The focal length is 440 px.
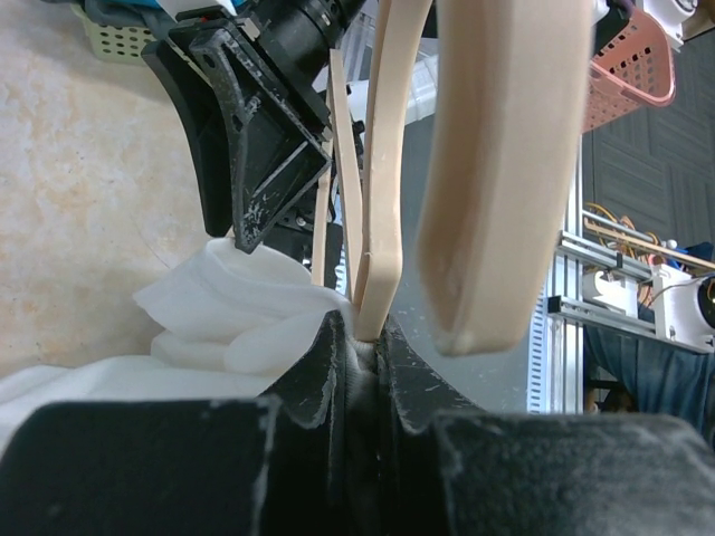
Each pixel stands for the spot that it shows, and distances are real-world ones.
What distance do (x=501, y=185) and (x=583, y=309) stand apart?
0.812 meters

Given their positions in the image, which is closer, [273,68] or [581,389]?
[273,68]

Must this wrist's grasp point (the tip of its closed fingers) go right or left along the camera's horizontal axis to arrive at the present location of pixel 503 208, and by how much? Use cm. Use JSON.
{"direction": "right", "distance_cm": 2.0}

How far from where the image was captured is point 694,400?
902mm

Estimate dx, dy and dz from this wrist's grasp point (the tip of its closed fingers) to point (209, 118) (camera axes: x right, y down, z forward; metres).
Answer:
(-0.098, -0.114, 0.126)

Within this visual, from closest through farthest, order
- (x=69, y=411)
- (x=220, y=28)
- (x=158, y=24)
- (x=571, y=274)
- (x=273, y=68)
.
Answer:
(x=69, y=411) < (x=220, y=28) < (x=273, y=68) < (x=158, y=24) < (x=571, y=274)

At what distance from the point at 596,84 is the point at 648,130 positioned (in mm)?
2367

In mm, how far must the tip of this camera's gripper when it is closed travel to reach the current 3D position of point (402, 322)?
494

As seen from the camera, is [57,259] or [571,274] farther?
[571,274]

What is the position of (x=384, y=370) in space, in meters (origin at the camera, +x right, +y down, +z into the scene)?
(0.005, 0.023, 0.098)

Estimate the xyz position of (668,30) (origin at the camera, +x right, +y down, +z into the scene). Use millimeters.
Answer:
(744, -580, 1052)

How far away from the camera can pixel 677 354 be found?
94.8cm

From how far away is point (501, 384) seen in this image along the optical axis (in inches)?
26.91

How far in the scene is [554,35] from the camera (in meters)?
0.057

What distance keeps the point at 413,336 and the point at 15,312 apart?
1.571 ft

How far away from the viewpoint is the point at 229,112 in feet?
0.761

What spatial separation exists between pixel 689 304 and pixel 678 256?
59.5 centimetres

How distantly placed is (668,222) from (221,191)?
2.881m

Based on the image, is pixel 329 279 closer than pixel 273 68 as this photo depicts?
No

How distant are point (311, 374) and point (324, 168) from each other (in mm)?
204

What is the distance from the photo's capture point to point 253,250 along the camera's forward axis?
27.5cm

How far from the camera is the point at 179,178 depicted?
21.62 inches

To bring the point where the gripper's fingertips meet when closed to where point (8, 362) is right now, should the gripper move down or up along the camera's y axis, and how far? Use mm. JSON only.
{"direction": "down", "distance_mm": 75}

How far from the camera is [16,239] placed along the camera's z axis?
460 mm

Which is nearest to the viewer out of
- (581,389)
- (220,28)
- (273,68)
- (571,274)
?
(220,28)

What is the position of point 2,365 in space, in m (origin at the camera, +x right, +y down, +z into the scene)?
(-0.362, 0.097, 0.433)

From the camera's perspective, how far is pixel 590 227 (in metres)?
1.151
